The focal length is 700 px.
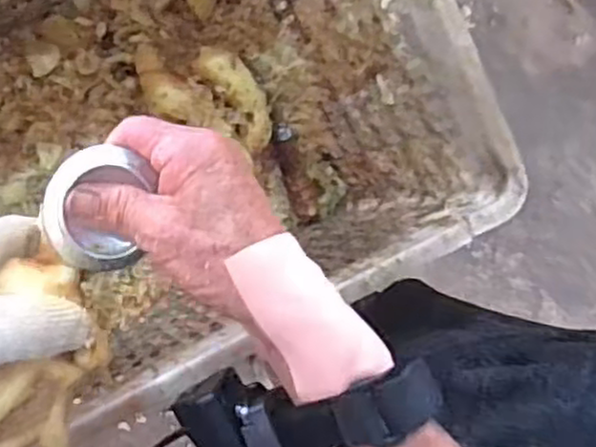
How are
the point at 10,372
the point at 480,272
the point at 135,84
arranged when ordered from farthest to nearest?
the point at 480,272
the point at 135,84
the point at 10,372

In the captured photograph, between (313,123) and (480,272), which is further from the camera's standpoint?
(480,272)

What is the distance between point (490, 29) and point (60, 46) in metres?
0.51

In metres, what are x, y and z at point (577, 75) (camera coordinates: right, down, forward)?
(0.325, -0.186, 0.981)

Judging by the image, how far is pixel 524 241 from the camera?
0.90m

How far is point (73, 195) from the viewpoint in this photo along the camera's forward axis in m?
0.33

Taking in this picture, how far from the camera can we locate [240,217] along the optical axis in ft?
1.04

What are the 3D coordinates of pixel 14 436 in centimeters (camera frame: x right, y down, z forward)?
(-13.1, 10.0, 31.1)

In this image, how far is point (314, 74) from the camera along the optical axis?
70.4 centimetres

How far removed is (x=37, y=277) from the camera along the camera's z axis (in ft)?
1.06

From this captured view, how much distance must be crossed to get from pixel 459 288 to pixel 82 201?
59.8 cm

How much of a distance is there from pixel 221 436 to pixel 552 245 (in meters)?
0.68

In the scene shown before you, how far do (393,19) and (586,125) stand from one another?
45.8 centimetres

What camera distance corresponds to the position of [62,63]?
655mm

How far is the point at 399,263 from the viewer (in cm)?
52.1

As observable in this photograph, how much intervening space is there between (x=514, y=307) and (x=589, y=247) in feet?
0.42

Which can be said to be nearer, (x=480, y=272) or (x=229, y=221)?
(x=229, y=221)

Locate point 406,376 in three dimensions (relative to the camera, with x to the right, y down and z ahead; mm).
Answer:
(40, 62, 318)

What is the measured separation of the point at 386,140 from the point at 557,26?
388mm

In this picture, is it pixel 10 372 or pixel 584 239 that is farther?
pixel 584 239

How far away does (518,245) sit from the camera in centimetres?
90.0

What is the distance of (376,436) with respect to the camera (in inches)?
12.21

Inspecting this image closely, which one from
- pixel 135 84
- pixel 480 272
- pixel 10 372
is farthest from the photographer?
pixel 480 272
